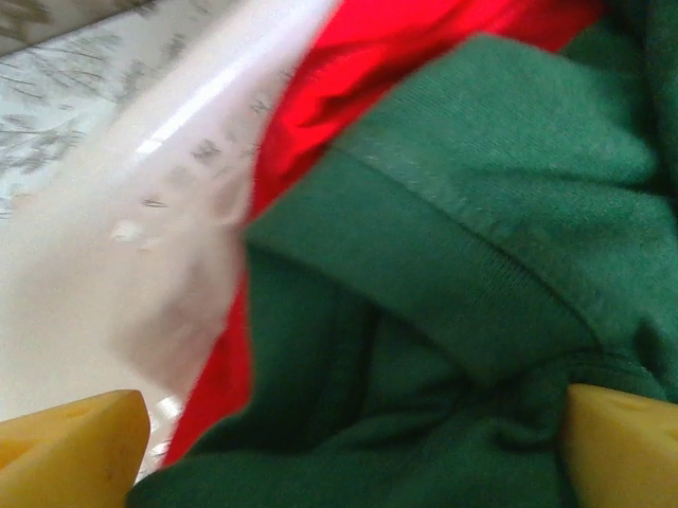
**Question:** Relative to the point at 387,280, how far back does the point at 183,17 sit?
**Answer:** Roughly 5.2 in.

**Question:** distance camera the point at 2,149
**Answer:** It's roughly 8.4 in from the lens.

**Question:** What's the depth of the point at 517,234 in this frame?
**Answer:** About 3.4 in from the camera.

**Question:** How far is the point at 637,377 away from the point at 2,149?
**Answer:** It comes to 11.1 in.

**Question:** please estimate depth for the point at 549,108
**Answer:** 3.7 in from the camera.

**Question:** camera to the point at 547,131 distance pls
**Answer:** Roughly 3.6 in from the viewpoint.

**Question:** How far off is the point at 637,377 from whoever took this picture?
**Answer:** It's about 3.2 in away.

